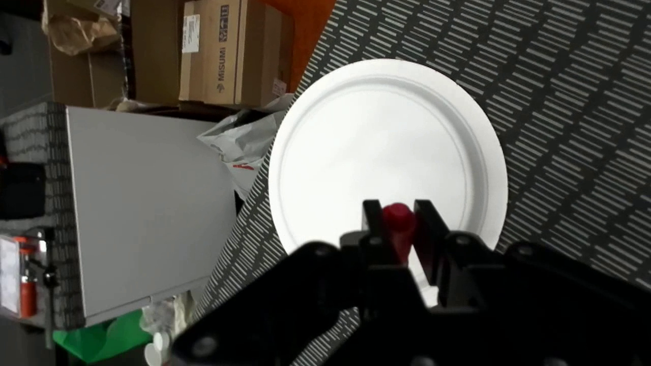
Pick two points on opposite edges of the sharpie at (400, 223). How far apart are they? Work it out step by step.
True size ≈ 2.1 cm
Edges: (394, 203), (410, 250)
Size in pixels = √((410 − 394)² + (250 − 203)²) = 50 px
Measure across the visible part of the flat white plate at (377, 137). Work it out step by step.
True size ≈ 25.0 cm
Edges: (270, 158), (502, 151)
Size in pixels = √((502 − 270)² + (158 − 151)²) = 232 px
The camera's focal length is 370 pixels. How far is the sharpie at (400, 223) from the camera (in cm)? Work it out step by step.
Depth = focal length × true size ÷ size in pixels = 370 × 2.1 ÷ 50 = 15.5 cm
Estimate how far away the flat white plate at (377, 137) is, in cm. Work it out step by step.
Depth = focal length × true size ÷ size in pixels = 370 × 25.0 ÷ 232 = 39.9 cm
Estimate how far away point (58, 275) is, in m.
0.769
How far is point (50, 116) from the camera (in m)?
0.745
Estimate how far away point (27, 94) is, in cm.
232.8
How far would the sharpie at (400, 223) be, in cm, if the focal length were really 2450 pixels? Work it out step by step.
Depth = focal length × true size ÷ size in pixels = 2450 × 2.1 ÷ 50 = 102.9 cm
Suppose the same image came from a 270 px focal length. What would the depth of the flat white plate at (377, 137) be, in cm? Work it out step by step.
Depth = focal length × true size ÷ size in pixels = 270 × 25.0 ÷ 232 = 29.1 cm
